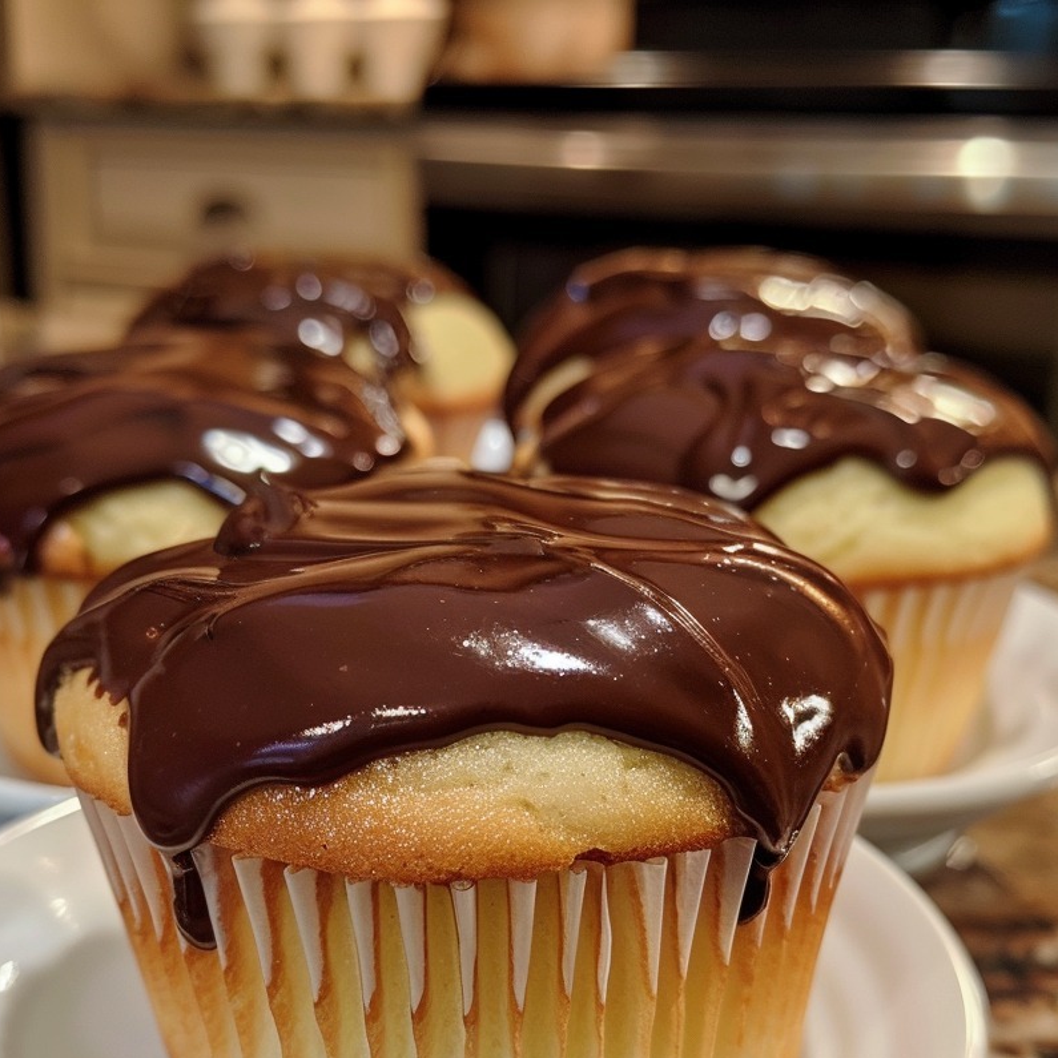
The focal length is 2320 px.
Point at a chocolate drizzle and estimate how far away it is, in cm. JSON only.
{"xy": [474, 644], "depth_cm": 19.3}
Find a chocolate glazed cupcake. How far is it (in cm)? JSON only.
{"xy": [474, 836], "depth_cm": 19.4}
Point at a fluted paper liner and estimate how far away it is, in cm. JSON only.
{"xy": [486, 1030], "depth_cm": 20.9}
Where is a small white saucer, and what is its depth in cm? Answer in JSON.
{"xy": [1014, 731], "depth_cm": 31.3}
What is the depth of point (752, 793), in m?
0.195
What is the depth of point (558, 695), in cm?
19.3
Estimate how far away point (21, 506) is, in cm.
28.3
